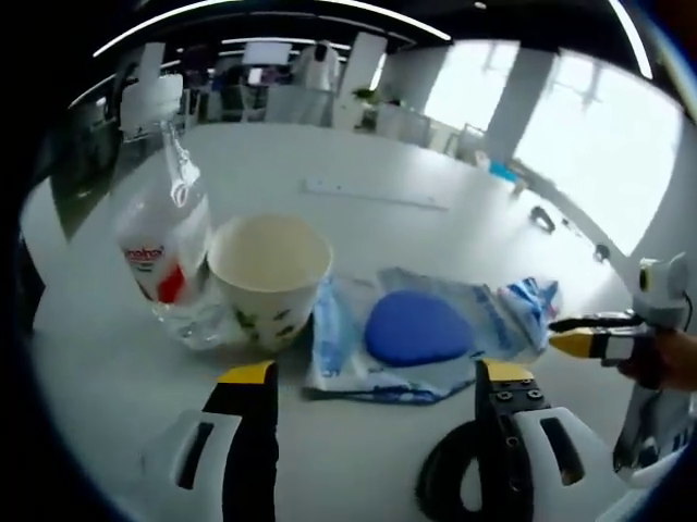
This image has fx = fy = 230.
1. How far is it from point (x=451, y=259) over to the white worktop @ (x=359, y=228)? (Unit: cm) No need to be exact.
13 cm
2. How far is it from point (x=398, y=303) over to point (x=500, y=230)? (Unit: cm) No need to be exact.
40 cm
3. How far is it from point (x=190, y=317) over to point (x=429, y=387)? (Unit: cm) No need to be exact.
18 cm
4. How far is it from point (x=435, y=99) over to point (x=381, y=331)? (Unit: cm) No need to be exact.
438 cm
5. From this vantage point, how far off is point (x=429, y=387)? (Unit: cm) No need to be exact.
17 cm
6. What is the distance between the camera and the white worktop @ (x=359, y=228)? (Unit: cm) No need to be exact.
31 cm
